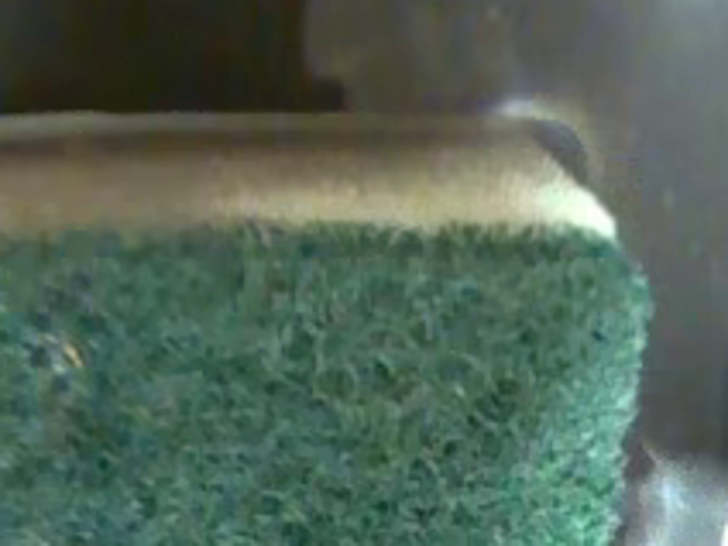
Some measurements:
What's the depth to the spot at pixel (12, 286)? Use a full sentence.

Measured from the camera, the spot at pixel (12, 286) is 6.4 centimetres away.

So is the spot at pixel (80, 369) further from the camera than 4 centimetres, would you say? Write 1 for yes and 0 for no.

1

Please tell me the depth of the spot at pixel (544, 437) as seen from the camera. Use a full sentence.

The distance between the lens and the spot at pixel (544, 437) is 7.2 centimetres.

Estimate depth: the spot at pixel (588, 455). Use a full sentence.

From where the picture was taken, the spot at pixel (588, 455) is about 7.3 centimetres away.

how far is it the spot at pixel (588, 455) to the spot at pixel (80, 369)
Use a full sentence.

The straight-line distance between the spot at pixel (588, 455) and the spot at pixel (80, 369) is 3.2 centimetres.

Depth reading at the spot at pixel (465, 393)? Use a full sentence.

The camera sees the spot at pixel (465, 393) at a depth of 7.0 centimetres.

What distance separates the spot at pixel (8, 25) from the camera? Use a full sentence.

From where the picture was taken, the spot at pixel (8, 25) is about 8.3 centimetres away.

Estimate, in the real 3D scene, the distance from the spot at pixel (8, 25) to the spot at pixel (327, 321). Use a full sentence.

The estimated distance from the spot at pixel (327, 321) to the spot at pixel (8, 25) is 3.6 centimetres.

